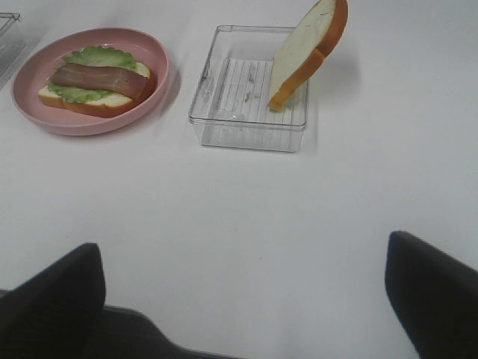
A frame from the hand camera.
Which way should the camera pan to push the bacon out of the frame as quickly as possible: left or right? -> right
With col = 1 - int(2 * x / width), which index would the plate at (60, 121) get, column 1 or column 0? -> column 1
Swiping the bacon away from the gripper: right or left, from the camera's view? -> left
